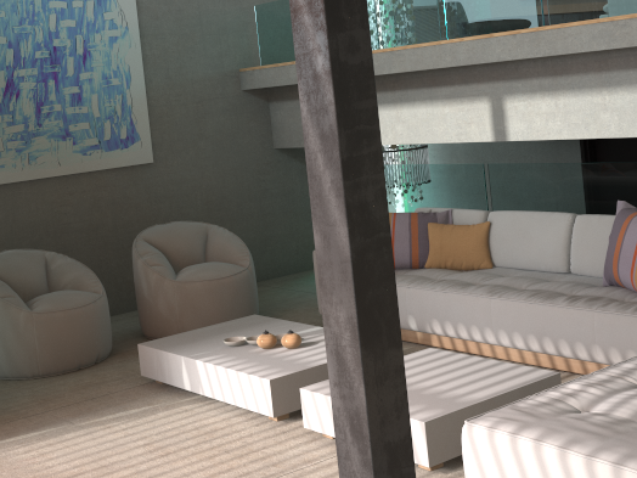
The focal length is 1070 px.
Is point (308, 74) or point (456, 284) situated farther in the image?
point (456, 284)

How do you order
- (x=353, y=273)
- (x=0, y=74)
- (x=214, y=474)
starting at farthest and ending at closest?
(x=0, y=74) → (x=214, y=474) → (x=353, y=273)

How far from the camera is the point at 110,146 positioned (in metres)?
8.95

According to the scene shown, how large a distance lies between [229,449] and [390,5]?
4.18 meters

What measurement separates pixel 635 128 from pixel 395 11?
2258 mm

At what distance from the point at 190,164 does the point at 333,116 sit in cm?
729

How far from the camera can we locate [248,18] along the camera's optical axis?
9763mm

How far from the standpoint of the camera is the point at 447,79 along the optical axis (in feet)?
26.5

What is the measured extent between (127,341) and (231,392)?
7.51 feet

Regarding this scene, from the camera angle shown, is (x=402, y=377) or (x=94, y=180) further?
(x=94, y=180)

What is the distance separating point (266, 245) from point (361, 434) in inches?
301

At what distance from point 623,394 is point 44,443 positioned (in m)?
3.07

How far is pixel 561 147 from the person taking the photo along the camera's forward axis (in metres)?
9.49

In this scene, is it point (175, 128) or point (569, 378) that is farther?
point (175, 128)

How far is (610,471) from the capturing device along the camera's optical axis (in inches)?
146

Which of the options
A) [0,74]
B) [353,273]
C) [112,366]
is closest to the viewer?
[353,273]

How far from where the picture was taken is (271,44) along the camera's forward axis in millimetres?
9628

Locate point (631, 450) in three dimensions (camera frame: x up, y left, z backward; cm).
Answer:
(-71, -106, -379)

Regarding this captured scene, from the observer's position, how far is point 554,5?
23.2 feet

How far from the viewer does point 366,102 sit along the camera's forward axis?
233 cm

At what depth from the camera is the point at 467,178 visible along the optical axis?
8825 mm

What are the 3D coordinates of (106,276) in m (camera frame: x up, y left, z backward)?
(-0.31, 1.78, -9.03)

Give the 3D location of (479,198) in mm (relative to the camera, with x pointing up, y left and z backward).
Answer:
(331, -1302, -8765)
